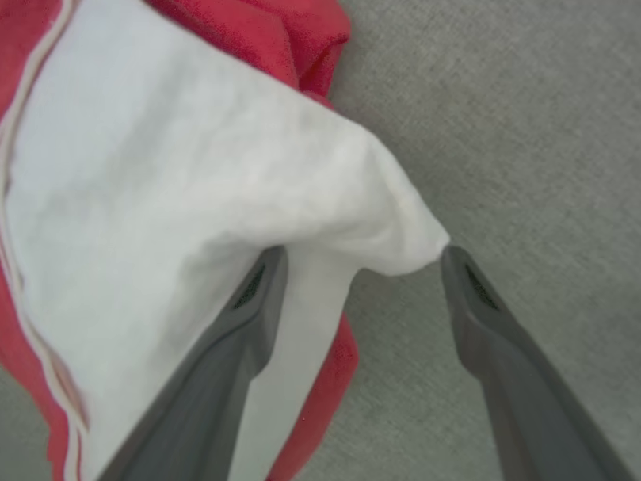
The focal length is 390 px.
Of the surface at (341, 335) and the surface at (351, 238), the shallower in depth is the surface at (351, 238).
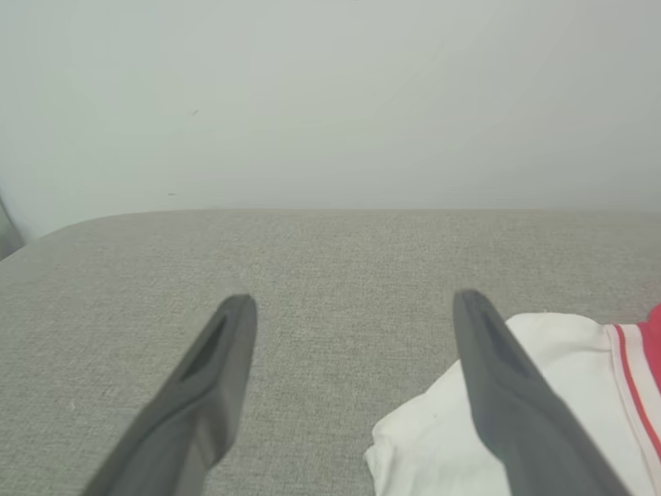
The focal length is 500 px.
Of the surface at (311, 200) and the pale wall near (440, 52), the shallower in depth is the pale wall near (440, 52).
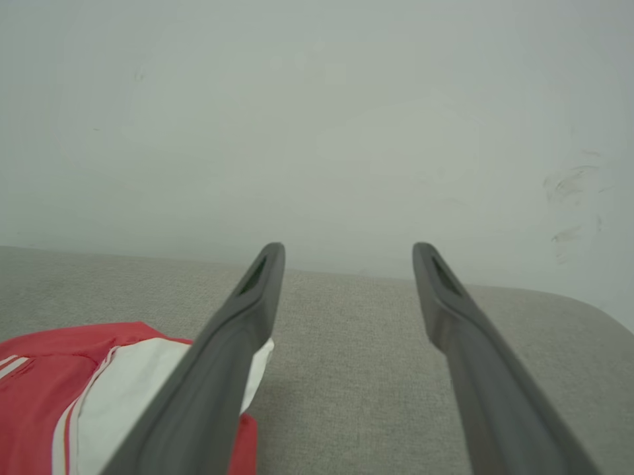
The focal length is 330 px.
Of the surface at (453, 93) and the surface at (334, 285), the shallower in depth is the surface at (334, 285).
